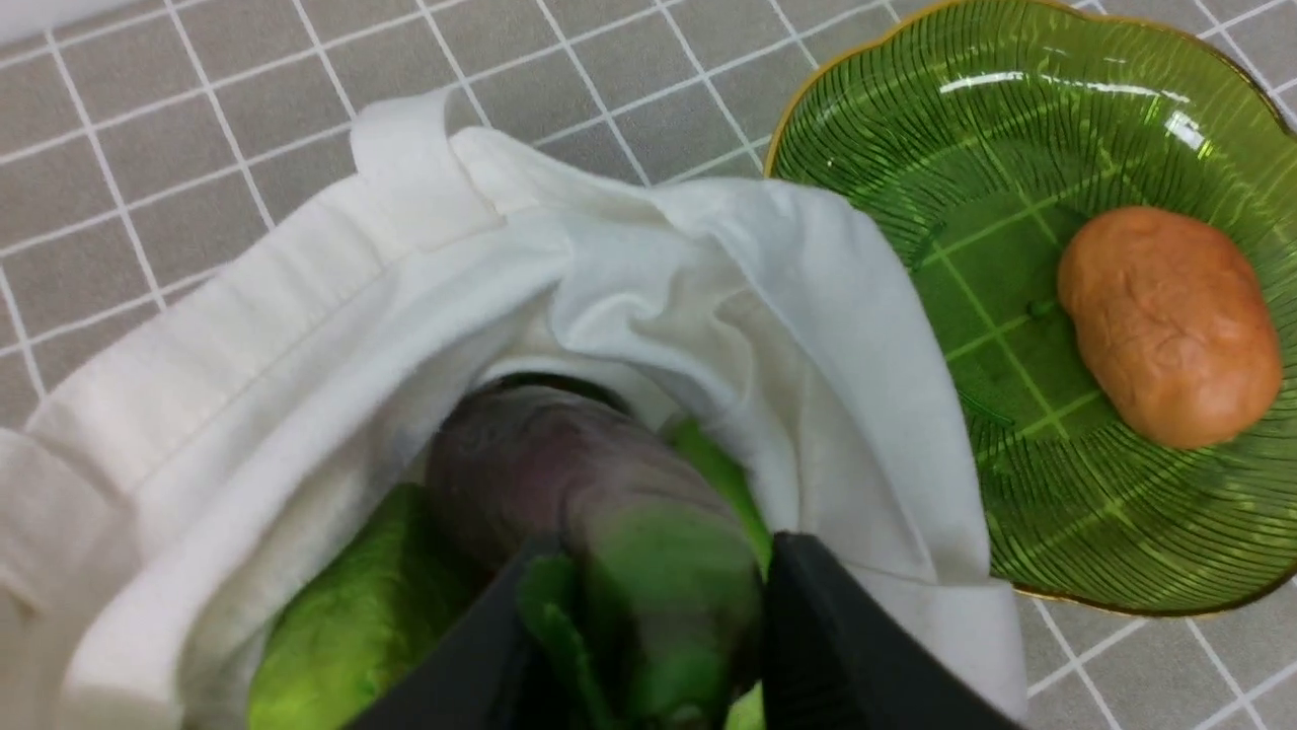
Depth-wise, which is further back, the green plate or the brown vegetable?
The green plate.
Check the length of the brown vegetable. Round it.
Roughly 9cm.
